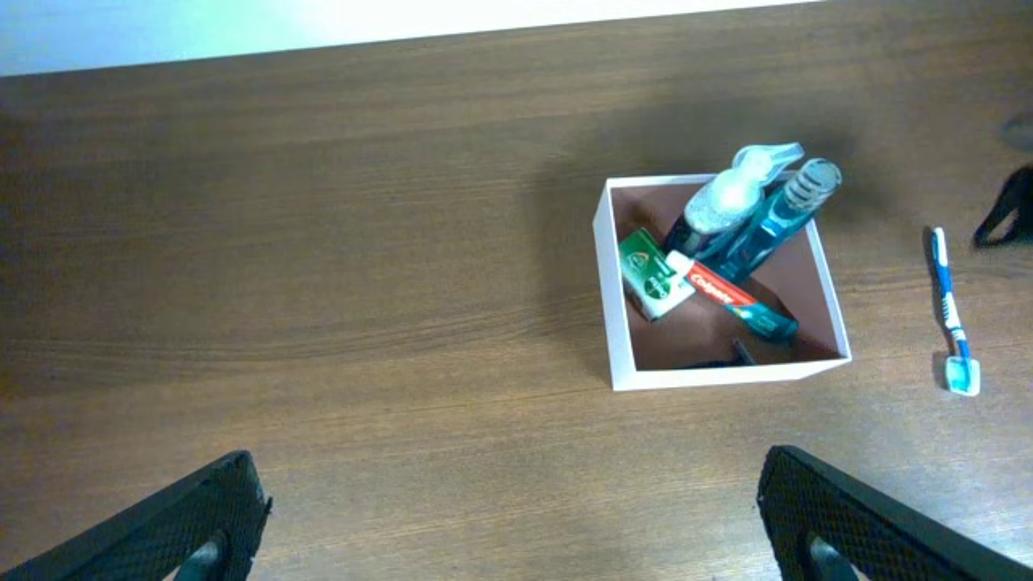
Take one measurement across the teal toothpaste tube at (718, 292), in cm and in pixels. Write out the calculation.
Actual span ≈ 14.7 cm
Edge pixels: (667, 262), (791, 337)
Span in the image = sqrt((791 - 667)^2 + (337 - 262)^2) = 145 px
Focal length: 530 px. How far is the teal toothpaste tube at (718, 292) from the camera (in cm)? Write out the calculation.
Depth = focal length * actual span / span in the image = 530 * 14.7 / 145 = 53.7 cm
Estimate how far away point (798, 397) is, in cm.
52.9
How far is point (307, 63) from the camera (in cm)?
67.1
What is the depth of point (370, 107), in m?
0.65
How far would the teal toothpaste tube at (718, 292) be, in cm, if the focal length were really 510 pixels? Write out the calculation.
Depth = focal length * actual span / span in the image = 510 * 14.7 / 145 = 51.7 cm
